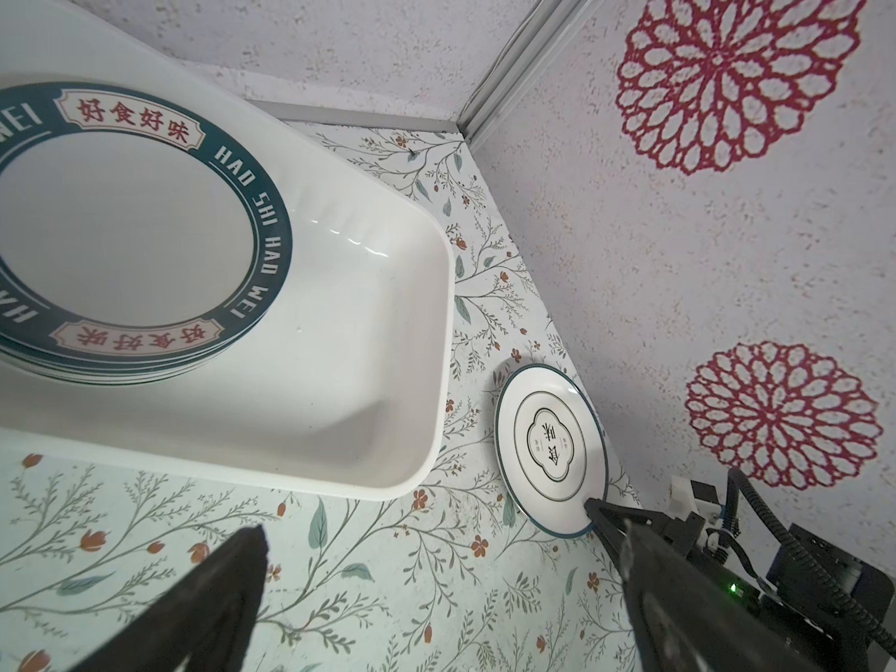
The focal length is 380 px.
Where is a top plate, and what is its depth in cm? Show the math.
Location: (113, 227)
Edge pixels: (114, 87), (114, 371)
Apparent size = 371 - 87 = 284 px
Actual size ~ 17.6 cm
Depth = focal length * actual size / apparent size = 380 * 17.6 / 284 = 23.5 cm
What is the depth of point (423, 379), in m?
0.327
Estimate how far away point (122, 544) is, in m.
0.222
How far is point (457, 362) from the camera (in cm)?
39.6
